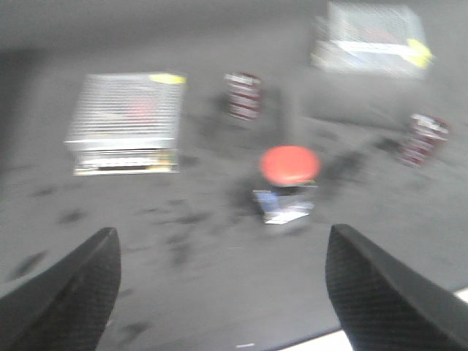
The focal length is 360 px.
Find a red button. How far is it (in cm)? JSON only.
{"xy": [287, 166], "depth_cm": 30.6}
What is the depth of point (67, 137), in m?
0.44
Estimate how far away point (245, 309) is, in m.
0.31
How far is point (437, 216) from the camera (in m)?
0.35
